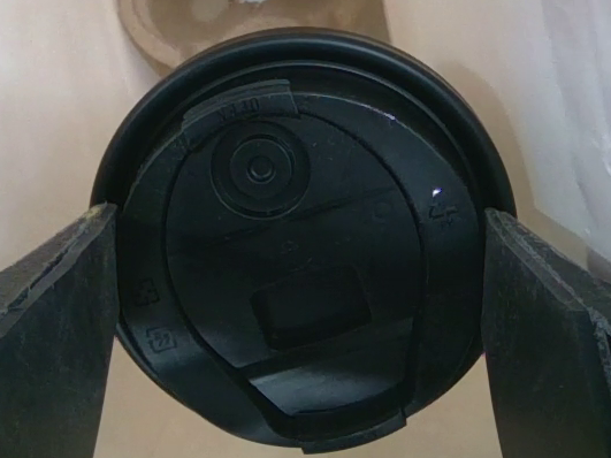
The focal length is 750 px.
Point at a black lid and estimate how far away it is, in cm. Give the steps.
Pixel: (304, 174)
Endpoints: (245, 438), (344, 33)
Apparent size = sqrt((344 - 245)^2 + (438 - 33)^2) = 417 px
True size: about 8.0 cm
Depth = focal length * true size / apparent size = 750 * 8.0 / 417 = 14.4 cm
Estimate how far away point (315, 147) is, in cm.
13.6
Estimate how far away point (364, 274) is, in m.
0.140
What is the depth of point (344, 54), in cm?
14.3
